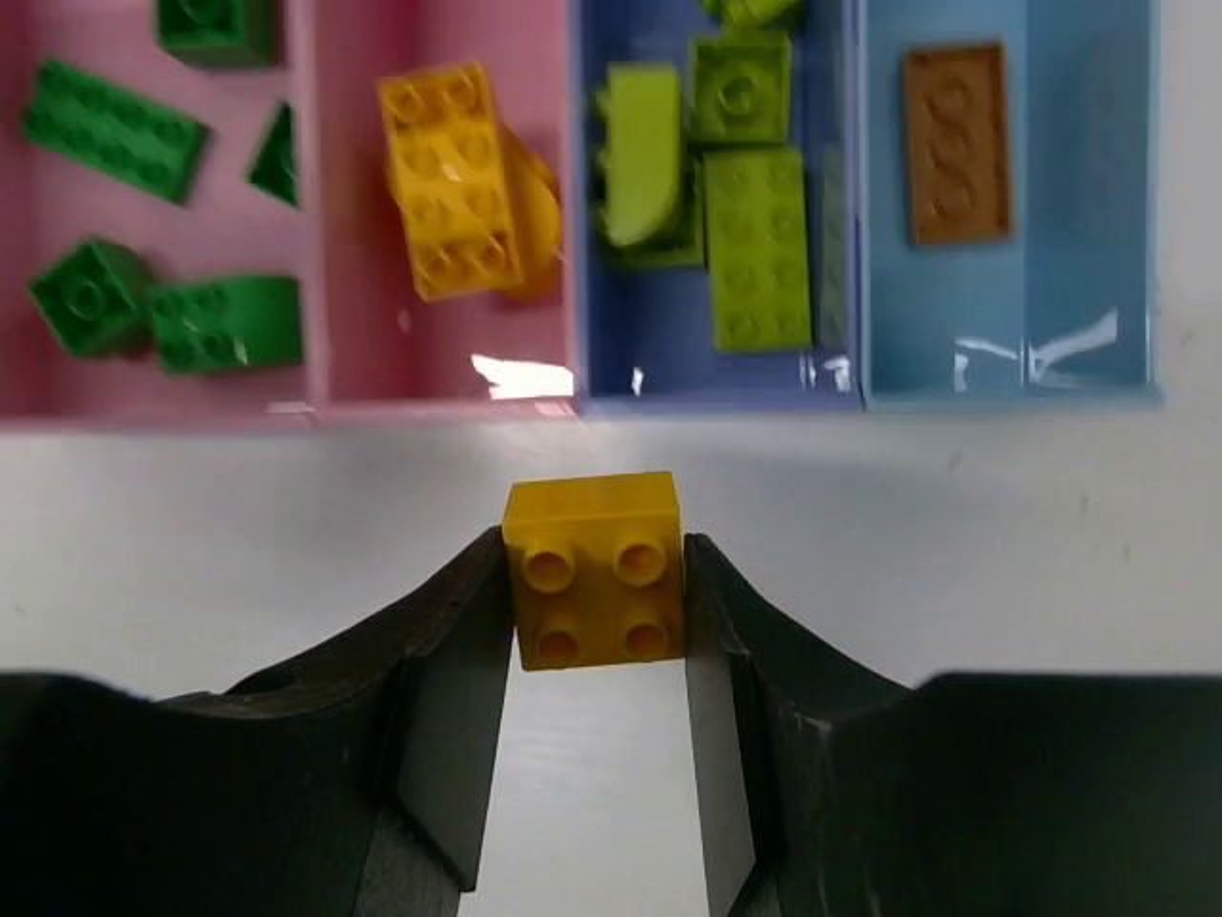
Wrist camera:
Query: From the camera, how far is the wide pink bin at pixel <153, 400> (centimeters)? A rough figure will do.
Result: It's about 29 cm away.
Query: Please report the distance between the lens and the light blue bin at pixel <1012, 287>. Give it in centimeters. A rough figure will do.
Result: Roughly 26 cm from the viewpoint.
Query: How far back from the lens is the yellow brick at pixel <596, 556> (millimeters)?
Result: Around 132 mm.
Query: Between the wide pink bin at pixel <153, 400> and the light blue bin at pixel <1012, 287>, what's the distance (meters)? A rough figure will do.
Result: My estimate is 0.32 m.
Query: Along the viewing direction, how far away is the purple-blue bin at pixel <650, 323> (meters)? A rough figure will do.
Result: 0.27 m or so.
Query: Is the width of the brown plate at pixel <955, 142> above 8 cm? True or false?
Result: false
